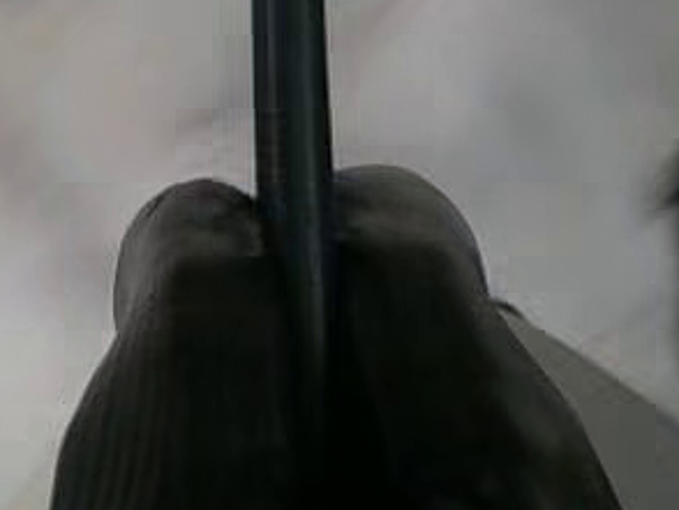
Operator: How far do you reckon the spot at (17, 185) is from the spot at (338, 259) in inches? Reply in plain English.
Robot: It's about 23.4 inches.
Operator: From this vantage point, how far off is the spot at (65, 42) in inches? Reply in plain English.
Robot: 24.0 inches, roughly.
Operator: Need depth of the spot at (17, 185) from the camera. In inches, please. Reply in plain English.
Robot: Depth: 24.6 inches.
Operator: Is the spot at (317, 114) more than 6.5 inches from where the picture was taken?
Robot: nope
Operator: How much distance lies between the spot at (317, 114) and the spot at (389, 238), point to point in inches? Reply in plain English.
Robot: 0.5 inches or so.
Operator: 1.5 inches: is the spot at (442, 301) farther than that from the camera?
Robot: yep
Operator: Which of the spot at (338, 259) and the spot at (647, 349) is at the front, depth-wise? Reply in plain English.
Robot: The spot at (338, 259) is closest.
